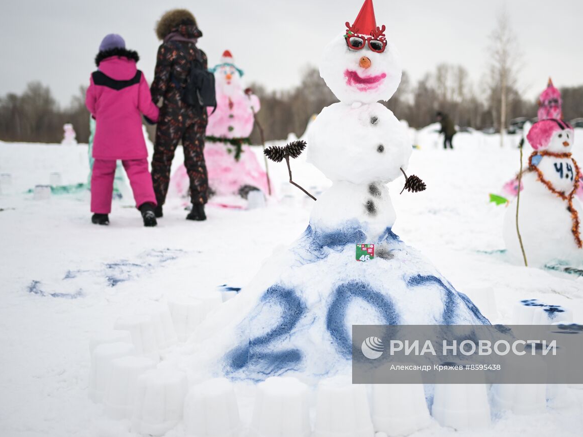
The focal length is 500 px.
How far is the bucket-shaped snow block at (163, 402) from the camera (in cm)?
195.6
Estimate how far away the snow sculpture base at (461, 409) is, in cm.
201.8
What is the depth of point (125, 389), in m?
2.053
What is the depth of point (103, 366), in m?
2.191
